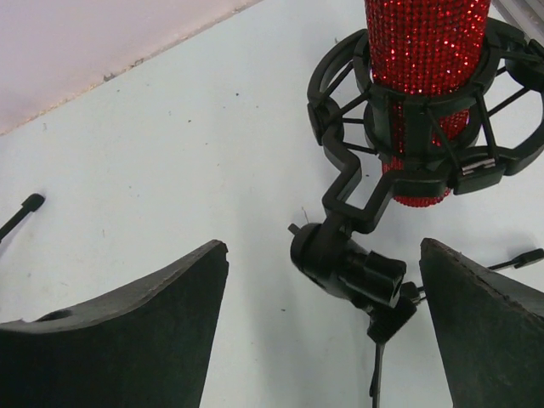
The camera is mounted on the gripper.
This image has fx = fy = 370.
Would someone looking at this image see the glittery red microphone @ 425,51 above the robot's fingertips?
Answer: Yes.
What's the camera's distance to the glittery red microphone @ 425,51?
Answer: 11.4 centimeters.
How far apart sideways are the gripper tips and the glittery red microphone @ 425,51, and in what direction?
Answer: 3.2 centimeters right.
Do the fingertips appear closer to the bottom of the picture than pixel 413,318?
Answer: No.
